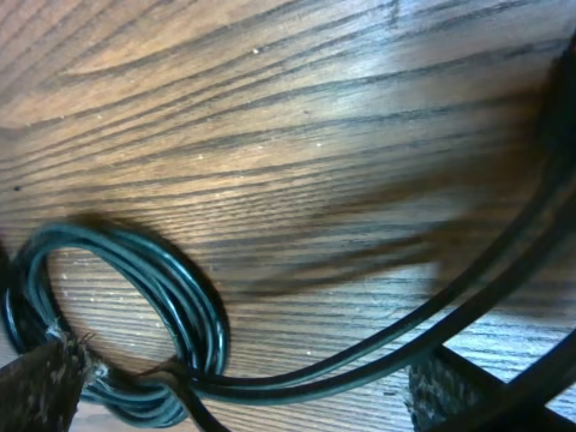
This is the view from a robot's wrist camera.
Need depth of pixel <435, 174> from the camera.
Depth: 10.1 cm.
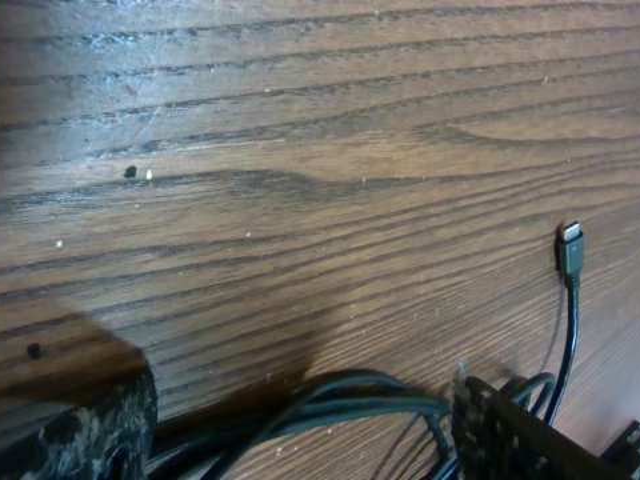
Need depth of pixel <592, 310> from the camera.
Depth: 27.1 cm.
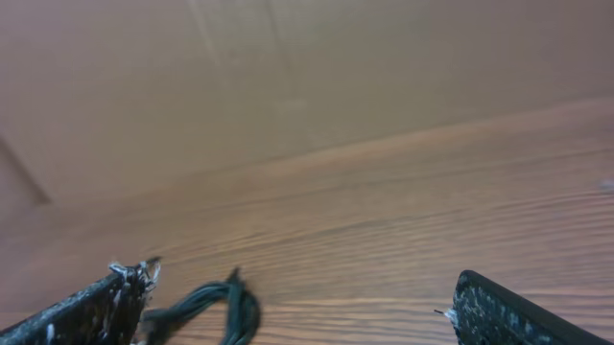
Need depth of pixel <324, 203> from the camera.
Depth: 46.6 cm.
